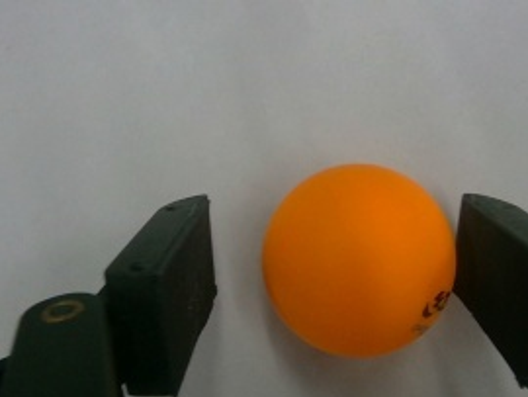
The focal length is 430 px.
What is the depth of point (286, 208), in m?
0.08
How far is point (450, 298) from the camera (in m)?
0.11
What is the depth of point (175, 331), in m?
0.07
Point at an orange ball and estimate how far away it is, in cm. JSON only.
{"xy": [356, 261], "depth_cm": 7.5}
